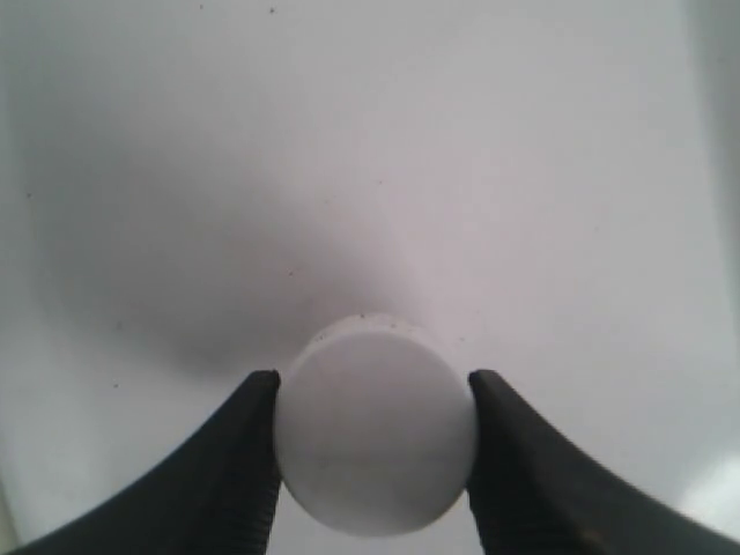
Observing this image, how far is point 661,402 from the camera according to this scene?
0.474 ft

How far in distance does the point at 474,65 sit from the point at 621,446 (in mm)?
102

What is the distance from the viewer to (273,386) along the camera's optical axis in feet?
0.348

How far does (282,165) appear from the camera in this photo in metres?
0.139

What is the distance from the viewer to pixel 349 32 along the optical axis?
5.39 inches

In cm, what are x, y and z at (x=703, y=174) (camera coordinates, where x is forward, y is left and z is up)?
(14.0, -8.2, 2.0)

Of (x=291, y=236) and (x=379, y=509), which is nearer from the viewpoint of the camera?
(x=379, y=509)

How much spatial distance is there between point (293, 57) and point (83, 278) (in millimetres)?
74

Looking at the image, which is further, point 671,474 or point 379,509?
point 671,474

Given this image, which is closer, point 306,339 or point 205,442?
point 205,442

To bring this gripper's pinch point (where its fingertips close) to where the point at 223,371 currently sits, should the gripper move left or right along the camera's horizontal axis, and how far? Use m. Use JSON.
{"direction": "left", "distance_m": 0.038}

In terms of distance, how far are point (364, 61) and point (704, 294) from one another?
101 mm

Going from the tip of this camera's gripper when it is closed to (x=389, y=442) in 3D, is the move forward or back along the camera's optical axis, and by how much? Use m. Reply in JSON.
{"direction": "back", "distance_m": 0.028}

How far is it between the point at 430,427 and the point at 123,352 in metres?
0.085

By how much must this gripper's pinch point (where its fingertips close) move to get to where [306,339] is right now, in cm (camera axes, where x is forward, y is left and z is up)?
(2.2, 1.7, 1.3)

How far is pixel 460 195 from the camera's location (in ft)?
0.460

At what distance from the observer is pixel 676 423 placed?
145 mm

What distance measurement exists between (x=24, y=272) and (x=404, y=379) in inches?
3.91

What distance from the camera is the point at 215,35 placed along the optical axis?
13.6 cm

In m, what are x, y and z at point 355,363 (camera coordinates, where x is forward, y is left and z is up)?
(0.097, 0.002, -0.019)

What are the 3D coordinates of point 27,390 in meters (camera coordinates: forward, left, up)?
(0.139, 0.082, -0.033)

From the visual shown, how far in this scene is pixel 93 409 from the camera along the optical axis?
0.142m

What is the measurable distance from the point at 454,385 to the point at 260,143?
0.249 ft

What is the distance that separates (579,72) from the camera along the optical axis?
138mm

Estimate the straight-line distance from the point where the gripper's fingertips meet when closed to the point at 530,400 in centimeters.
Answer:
4.6
